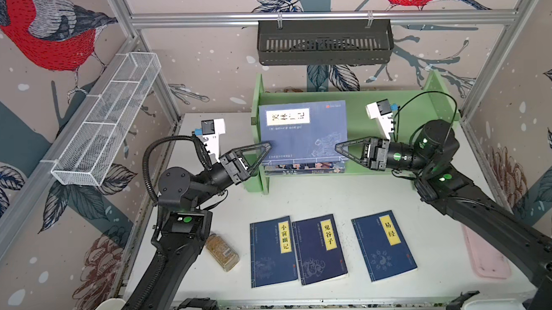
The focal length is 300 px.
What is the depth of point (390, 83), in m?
1.17
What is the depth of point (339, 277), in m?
0.81
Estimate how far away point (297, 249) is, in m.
0.87
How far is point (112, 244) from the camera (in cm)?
87.8
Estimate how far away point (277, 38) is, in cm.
95.4
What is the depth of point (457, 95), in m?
1.21
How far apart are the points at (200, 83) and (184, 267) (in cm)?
77.7
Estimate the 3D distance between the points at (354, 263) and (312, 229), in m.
0.15
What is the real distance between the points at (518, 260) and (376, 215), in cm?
43.9
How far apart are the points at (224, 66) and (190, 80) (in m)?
0.15
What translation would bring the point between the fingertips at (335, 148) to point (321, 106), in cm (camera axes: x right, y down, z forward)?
-3.0, -8.8, -0.6
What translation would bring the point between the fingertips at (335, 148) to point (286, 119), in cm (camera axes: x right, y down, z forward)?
-10.5, -6.3, 0.2
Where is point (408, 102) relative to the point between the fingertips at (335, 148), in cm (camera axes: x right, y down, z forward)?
14.7, -9.4, -2.7
